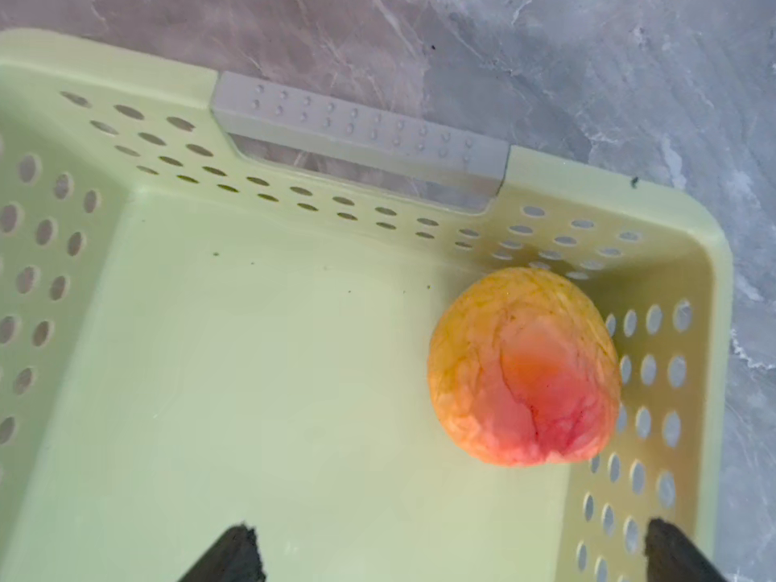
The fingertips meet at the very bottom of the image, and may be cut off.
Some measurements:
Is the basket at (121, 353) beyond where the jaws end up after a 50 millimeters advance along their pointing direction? yes
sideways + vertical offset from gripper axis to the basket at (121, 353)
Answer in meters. To center the basket at (121, 353) on the tool axis, the gripper moves 0.123 meters to the left and 0.034 meters down.
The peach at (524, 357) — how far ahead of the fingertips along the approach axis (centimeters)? Along the gripper's pointing direction, the peach at (524, 357) lies ahead of the fingertips by 6.3 centimeters.
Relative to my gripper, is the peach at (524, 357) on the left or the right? To grasp the peach at (524, 357), the jaws have to slide right.
